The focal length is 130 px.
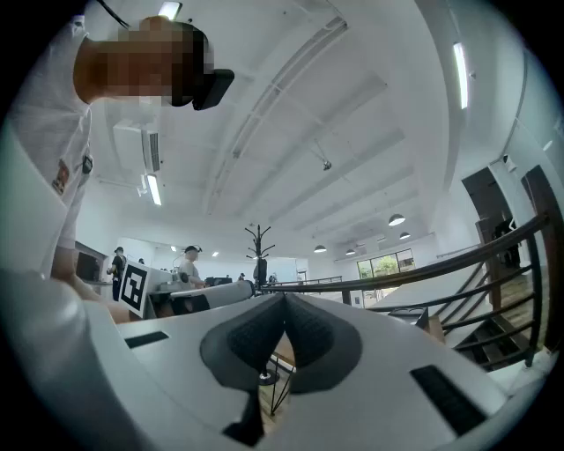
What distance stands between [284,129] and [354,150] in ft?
7.059

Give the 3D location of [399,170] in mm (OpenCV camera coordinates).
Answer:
(4277, -2081, 3779)

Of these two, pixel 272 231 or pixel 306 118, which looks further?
pixel 272 231

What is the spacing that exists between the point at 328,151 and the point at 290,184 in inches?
69.72

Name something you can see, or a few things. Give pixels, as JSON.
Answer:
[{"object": "coat stand", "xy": [260, 242]}, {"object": "dark railing", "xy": [458, 265]}]

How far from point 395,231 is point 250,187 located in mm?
8508

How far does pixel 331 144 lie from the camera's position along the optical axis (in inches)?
125.79

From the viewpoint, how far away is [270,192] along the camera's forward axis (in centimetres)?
500.2

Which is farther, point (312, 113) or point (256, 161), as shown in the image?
point (256, 161)

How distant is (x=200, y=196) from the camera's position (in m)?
4.487

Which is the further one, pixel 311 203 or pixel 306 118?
pixel 311 203

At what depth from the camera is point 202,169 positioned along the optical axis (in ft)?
11.241

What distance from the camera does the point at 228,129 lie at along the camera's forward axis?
2.322 metres

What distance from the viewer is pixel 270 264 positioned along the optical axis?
8124 millimetres

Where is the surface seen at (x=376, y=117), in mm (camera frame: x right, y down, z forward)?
(2273, -2672, 2306)

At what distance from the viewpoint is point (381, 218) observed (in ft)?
21.845

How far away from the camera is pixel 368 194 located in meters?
4.860

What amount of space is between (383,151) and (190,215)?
25.745ft
